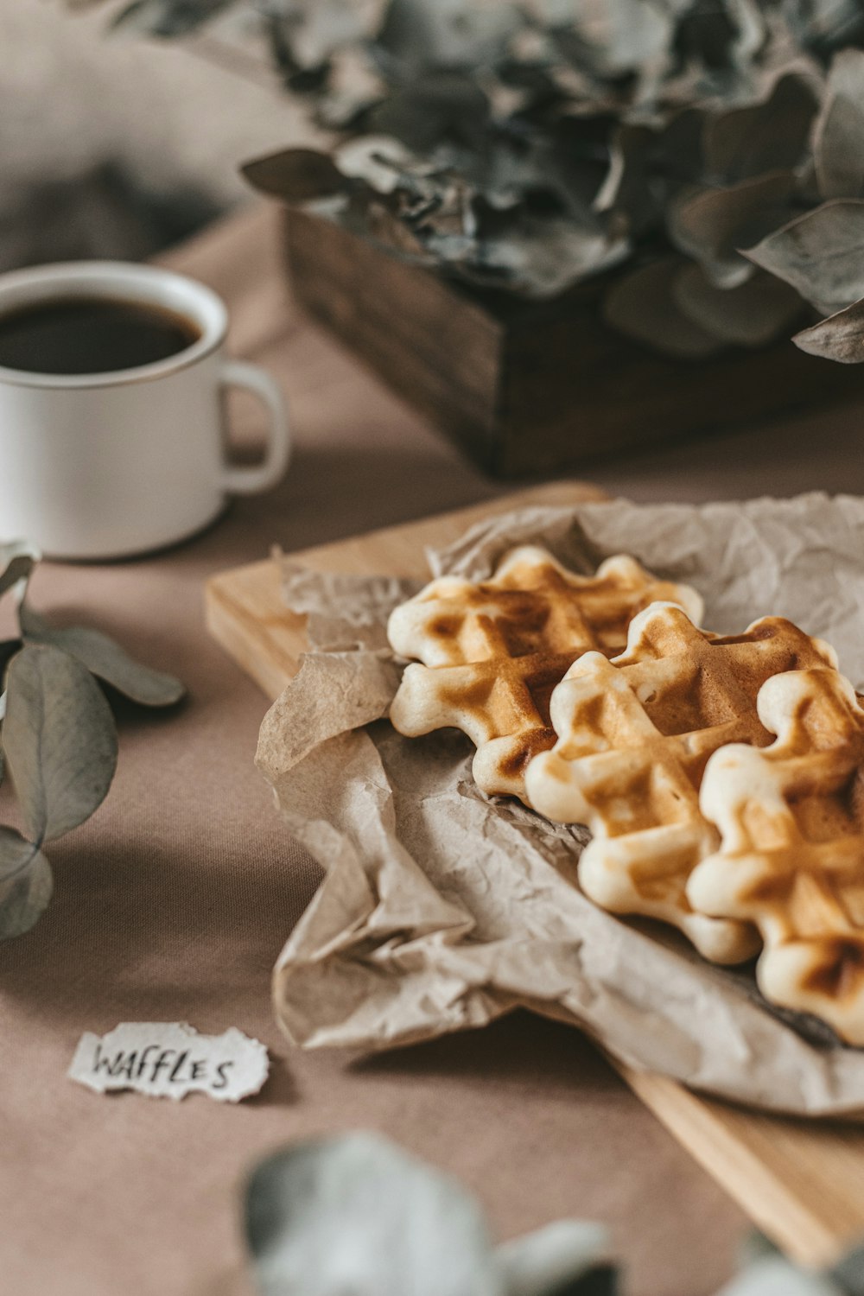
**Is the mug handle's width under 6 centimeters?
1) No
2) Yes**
2

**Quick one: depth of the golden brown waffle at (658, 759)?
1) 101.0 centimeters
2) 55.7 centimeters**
2

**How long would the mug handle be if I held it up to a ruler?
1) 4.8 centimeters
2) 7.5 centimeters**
1

